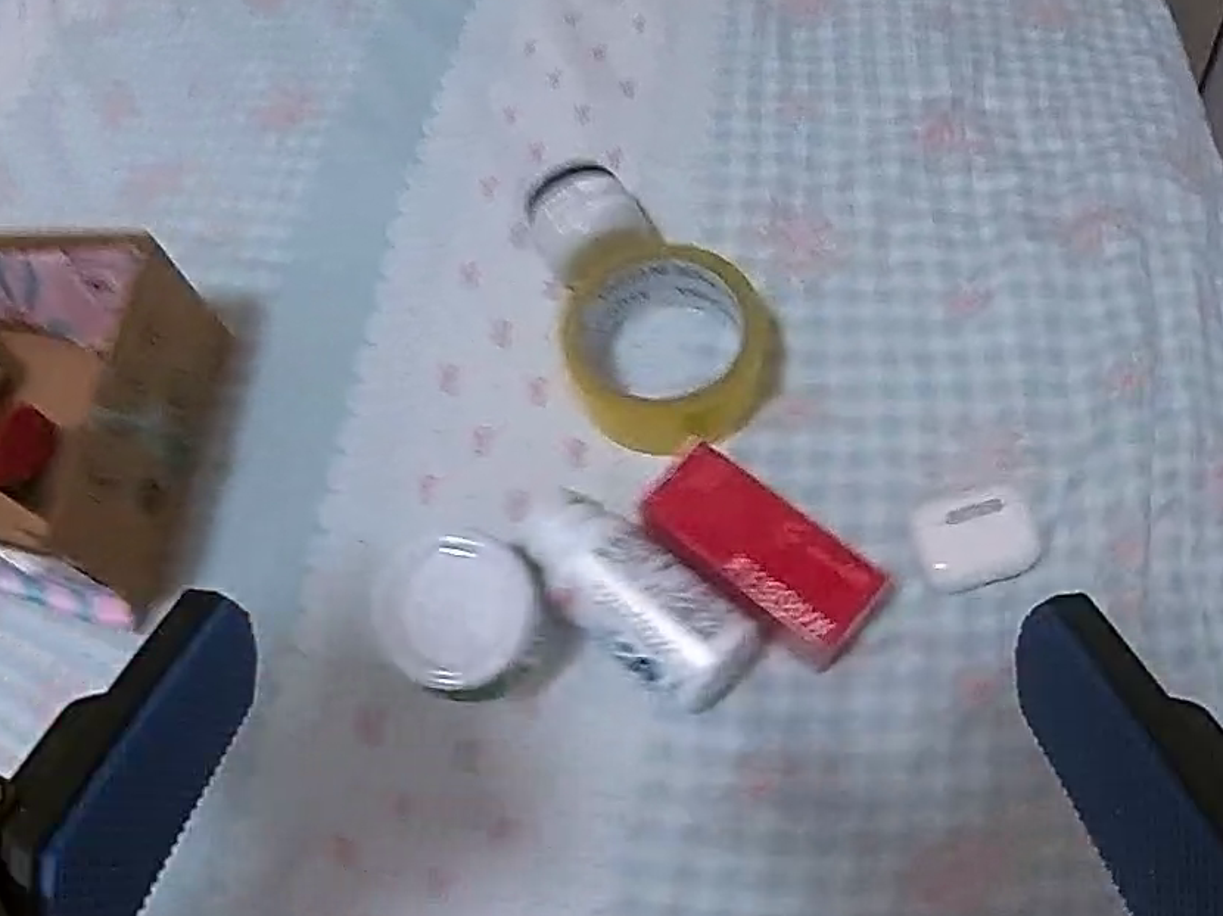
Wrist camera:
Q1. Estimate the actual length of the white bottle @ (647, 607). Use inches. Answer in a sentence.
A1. End to end, the white bottle @ (647, 607) spans about 4.4 inches.

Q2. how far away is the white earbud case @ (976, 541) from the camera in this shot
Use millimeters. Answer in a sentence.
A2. From where the picture was taken, the white earbud case @ (976, 541) is about 357 millimeters away.

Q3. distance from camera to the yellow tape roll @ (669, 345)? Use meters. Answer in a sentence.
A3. The depth of the yellow tape roll @ (669, 345) is 0.443 meters.

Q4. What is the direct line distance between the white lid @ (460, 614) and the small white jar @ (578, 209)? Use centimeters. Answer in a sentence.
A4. Between the white lid @ (460, 614) and the small white jar @ (578, 209), the distance is 20.0 centimeters.

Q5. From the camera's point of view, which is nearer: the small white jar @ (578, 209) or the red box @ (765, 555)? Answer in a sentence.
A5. In the comparison between the small white jar @ (578, 209) and the red box @ (765, 555), the closer to the camera is the red box.

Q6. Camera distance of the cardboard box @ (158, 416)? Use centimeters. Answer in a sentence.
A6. The cardboard box @ (158, 416) sits 40.3 centimeters from the camera.

